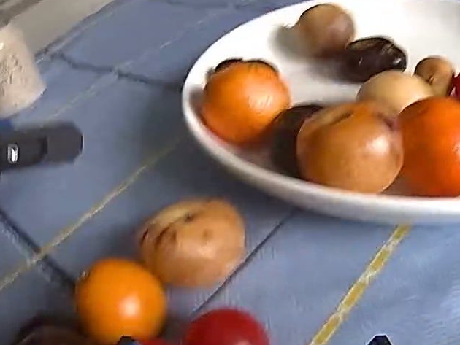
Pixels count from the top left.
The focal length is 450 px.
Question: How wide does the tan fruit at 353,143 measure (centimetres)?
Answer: Approx. 4.1 cm

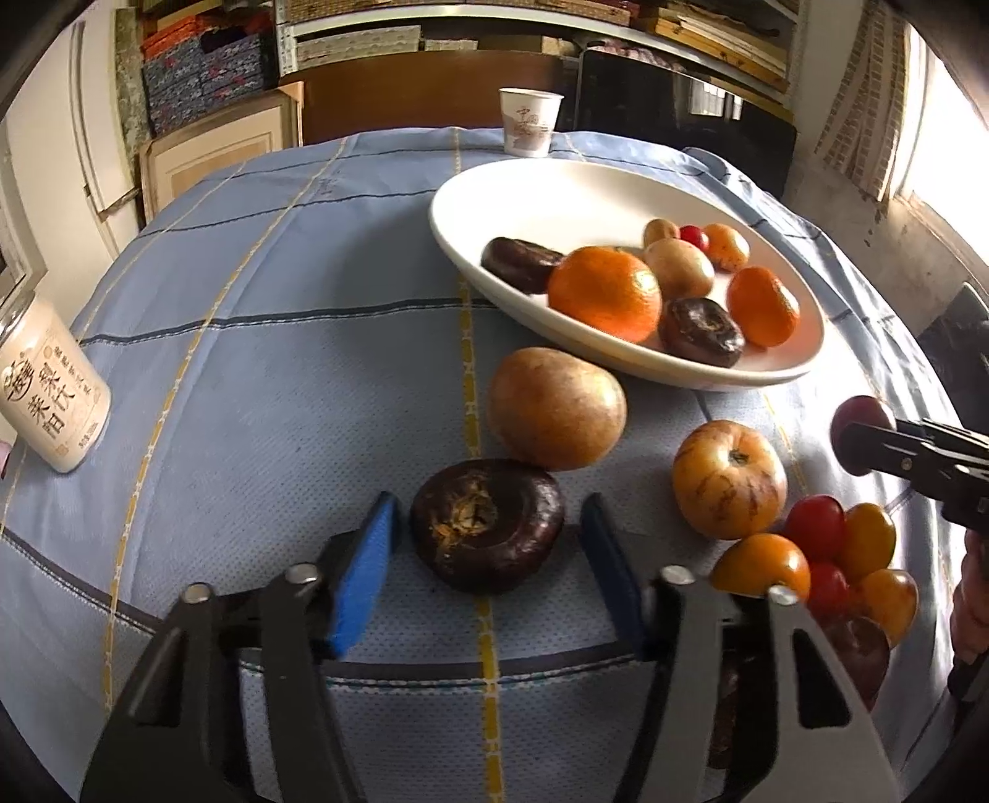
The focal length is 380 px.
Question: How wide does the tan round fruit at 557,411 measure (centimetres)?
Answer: Approx. 4.3 cm

